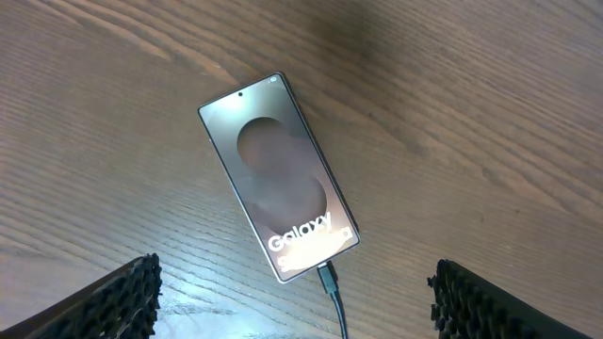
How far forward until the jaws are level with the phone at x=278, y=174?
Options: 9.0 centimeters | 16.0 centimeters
16.0 centimeters
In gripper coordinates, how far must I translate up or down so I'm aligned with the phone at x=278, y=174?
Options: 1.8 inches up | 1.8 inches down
1.8 inches down
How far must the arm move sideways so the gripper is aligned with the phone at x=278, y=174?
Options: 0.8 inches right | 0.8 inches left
0.8 inches left
